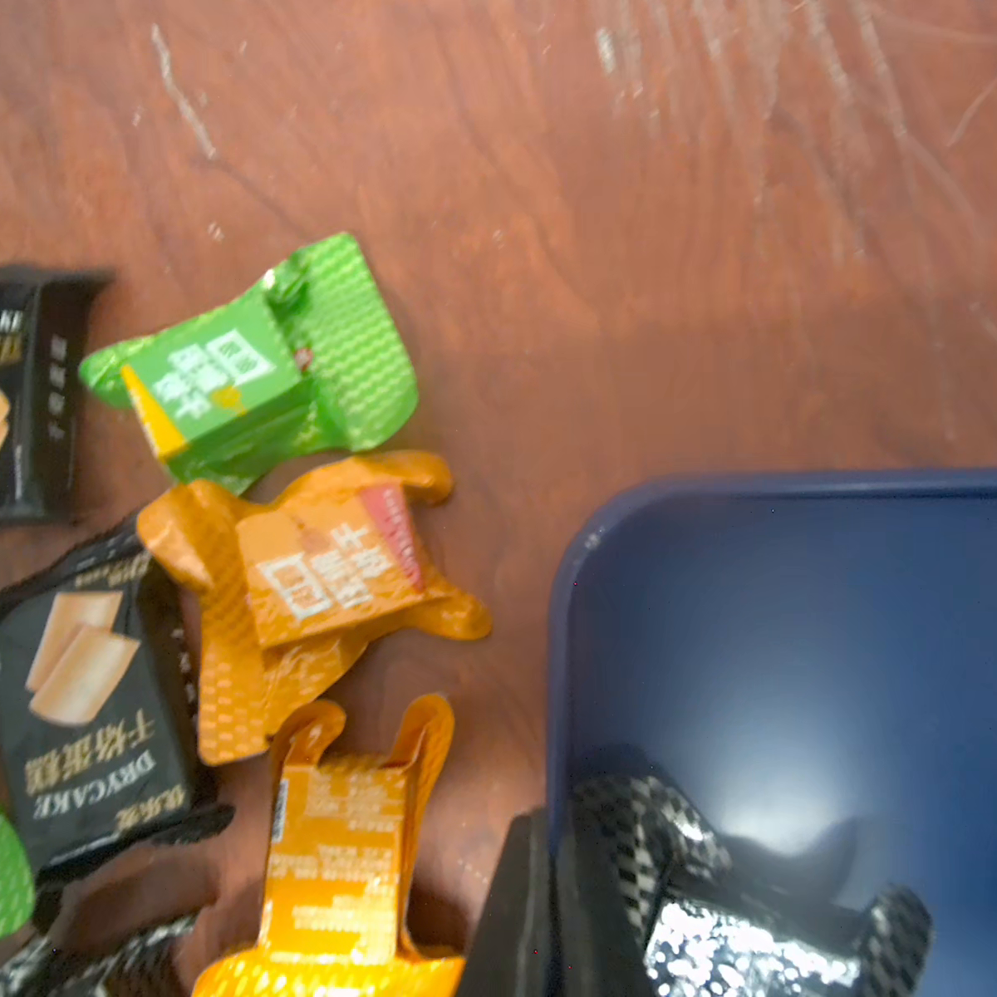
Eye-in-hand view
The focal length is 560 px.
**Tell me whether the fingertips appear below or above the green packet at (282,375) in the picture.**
Below

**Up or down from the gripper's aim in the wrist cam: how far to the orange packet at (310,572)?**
Up 1 cm

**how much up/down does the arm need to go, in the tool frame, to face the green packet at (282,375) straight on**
Up 5 cm

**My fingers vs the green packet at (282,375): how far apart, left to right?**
Left 8 cm

